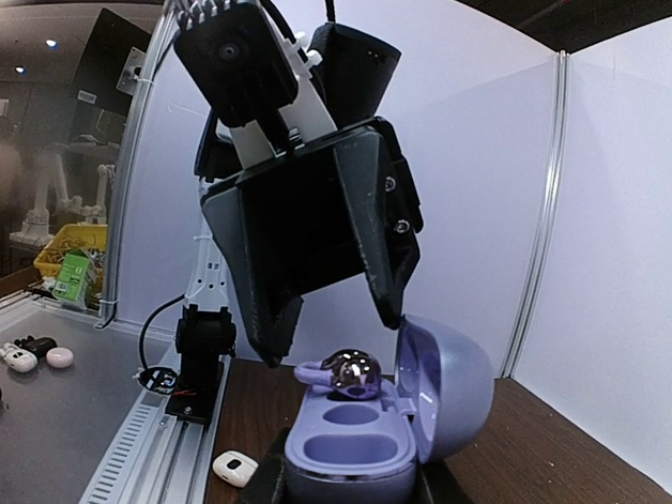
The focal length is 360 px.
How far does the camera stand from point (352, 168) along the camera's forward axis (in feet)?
0.442

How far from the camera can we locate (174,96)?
2.193ft

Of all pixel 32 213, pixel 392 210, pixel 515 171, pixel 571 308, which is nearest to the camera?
pixel 392 210

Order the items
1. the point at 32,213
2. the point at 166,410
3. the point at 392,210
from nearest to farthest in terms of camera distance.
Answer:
the point at 392,210, the point at 166,410, the point at 32,213

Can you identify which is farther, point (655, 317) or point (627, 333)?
point (627, 333)

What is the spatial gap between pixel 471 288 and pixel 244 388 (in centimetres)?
57.5

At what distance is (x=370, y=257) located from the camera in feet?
0.361

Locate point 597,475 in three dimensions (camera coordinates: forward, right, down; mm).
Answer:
(416, 436, 378)

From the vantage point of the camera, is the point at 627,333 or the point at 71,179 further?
the point at 71,179

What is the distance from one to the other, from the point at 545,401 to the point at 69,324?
1.104 m

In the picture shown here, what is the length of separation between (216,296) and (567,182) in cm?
86.6

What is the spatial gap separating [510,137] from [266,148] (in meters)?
0.836

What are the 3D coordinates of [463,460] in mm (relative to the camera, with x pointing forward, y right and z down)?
(473, 195, 323)

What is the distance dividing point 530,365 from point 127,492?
91.6 cm

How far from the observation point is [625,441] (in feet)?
1.584

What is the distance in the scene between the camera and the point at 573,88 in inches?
30.86

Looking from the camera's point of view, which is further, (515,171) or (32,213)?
(32,213)

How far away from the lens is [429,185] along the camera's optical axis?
791mm

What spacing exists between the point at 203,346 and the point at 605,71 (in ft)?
3.519

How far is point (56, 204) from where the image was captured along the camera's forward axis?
3.354ft

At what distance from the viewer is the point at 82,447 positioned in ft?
1.048

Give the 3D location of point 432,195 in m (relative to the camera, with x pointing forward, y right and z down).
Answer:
(0.795, 0.219, -0.128)

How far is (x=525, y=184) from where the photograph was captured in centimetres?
83.8
